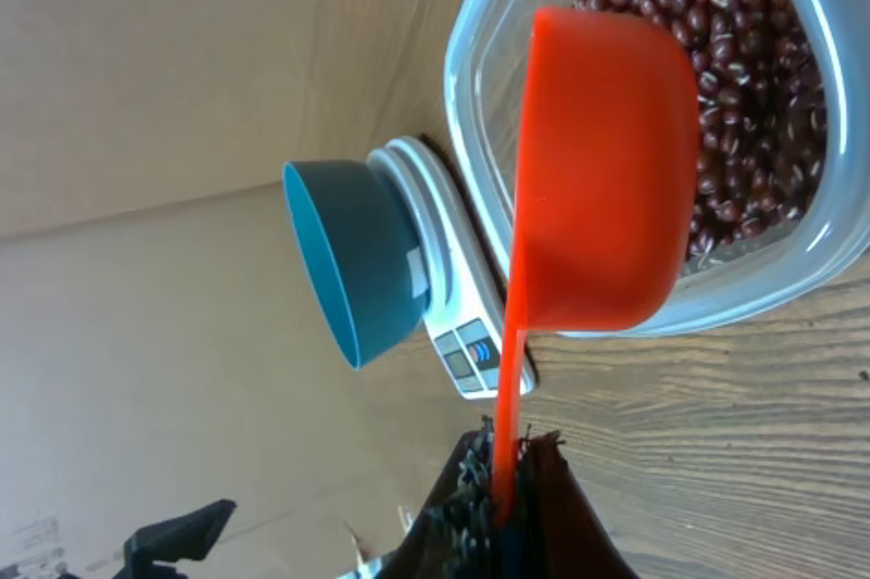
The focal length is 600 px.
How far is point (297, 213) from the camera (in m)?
0.508
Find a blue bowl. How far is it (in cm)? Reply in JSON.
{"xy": [350, 218], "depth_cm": 39.5}
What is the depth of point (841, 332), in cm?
19.3
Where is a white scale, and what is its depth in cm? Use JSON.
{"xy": [464, 312], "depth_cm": 44.6}
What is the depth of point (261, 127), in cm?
89.0
